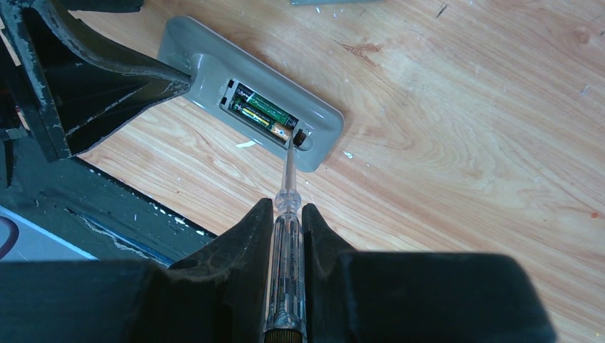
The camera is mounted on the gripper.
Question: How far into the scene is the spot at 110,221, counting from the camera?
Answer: ~31.7 centimetres.

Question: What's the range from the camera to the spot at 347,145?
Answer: ~21.7 centimetres.

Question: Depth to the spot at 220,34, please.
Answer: ~20.4 centimetres.

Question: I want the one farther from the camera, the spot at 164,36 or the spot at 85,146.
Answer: The spot at 164,36.

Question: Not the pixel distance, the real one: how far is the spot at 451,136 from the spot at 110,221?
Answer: ~32.8 centimetres.

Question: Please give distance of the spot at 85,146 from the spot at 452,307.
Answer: ~18.1 centimetres.

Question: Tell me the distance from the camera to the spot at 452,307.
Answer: ~3.0 centimetres.

